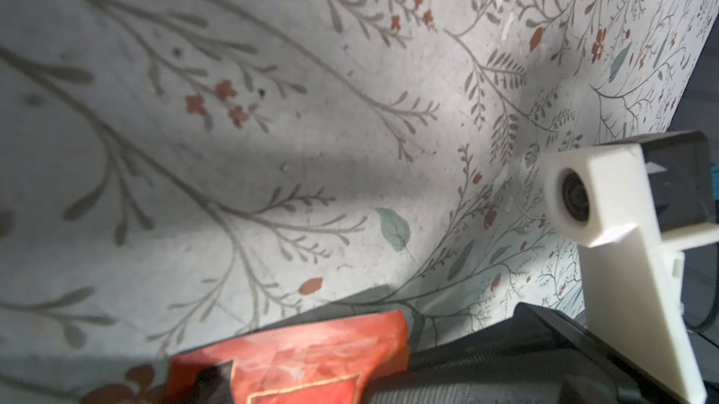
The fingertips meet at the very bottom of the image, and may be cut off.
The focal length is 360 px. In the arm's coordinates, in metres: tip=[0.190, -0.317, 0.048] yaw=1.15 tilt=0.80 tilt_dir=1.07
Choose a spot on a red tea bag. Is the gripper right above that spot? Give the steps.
Red tea bag: pixel (303, 369)
Spot straight below the gripper: (319, 327)
Gap right in the image ≈ -0.008 m
Gap up in the image ≈ -0.011 m
Image right, in the arm's axes = (cos(yaw), sin(yaw)) = (cos(1.15), sin(1.15)) = (0.408, 0.913)
Image up, in the arm's axes = (-sin(yaw), cos(yaw)) = (-0.913, 0.408)
Move = gap right × image right + gap up × image up = -0.008 × (0.408, 0.913) + (-0.011) × (-0.913, 0.408) = (0.007, -0.012) m
Target = tip + move = (0.190, -0.317) + (0.007, -0.012) = (0.197, -0.329) m
Length of the move = √(0.007² + (-0.012)²) = 0.014 m
Lined up (within 0.02 m)? 0.014 < 0.02, so yes
